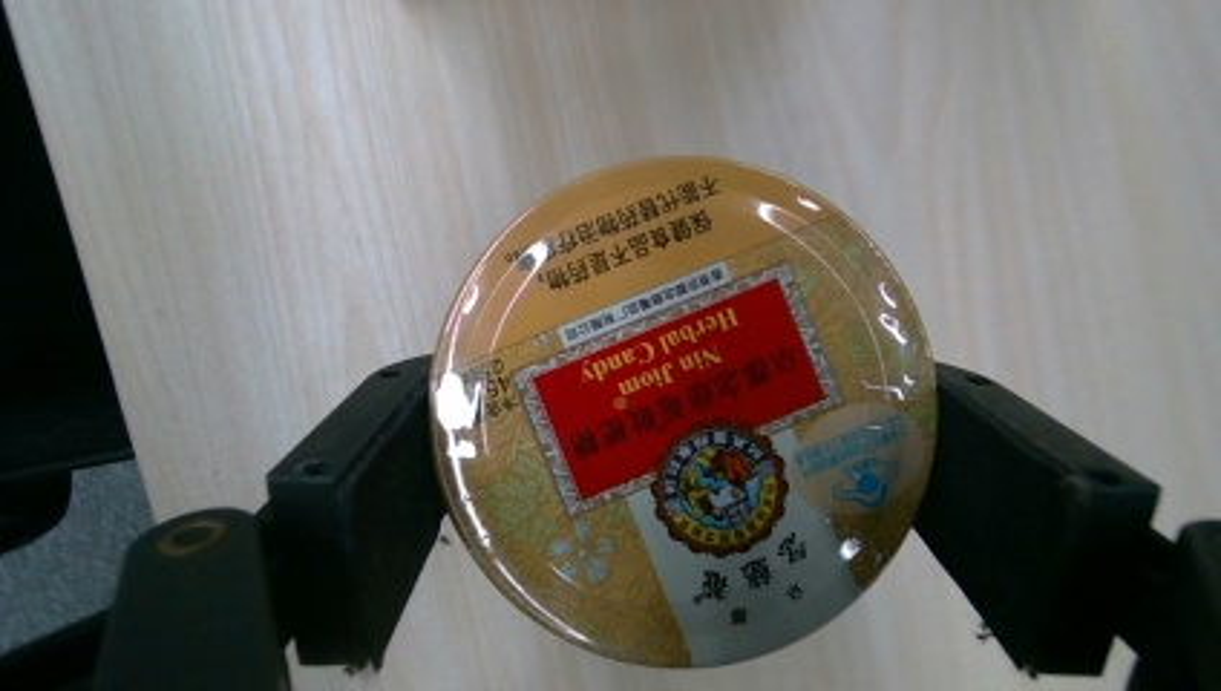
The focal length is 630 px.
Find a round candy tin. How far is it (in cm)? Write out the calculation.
Position in the image: (683, 390)
Edges: (436, 413), (934, 413)
Span in the image = 934 - 436 = 498 px
Real span ≈ 6.7 cm
Depth = focal length × real span / span in the image = 630 × 6.7 / 498 = 8.5 cm
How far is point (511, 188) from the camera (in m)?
0.188
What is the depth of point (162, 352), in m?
0.178
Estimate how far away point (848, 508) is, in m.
0.082
